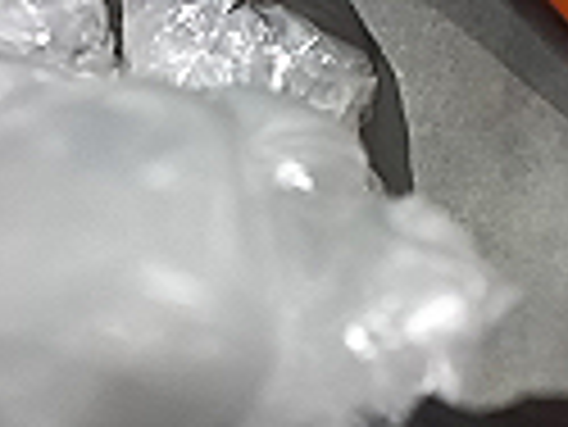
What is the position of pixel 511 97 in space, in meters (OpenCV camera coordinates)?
(0.577, -0.295, 1.031)

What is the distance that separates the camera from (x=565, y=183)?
1174mm

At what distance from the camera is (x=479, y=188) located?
982 millimetres

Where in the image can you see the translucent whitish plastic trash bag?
[174, 229]

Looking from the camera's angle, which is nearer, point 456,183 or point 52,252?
point 52,252

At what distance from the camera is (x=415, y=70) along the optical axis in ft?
2.829

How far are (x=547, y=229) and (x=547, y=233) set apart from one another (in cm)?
1.3

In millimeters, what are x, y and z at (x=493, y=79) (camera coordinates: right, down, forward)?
(509, -327, 990)

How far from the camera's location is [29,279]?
101 mm

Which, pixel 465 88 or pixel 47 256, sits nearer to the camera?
pixel 47 256

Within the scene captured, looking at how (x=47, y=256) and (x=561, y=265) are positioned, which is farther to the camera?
(x=561, y=265)

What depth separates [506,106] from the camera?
3.350ft

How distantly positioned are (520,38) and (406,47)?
411 mm

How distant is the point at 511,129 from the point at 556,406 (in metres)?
1.121

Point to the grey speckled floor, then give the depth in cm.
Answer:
[552,229], 114.6 cm

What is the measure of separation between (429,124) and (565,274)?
0.702 meters

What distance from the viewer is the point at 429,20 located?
2.865ft

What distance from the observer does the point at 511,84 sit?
1028 millimetres

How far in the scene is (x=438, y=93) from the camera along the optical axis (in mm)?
899
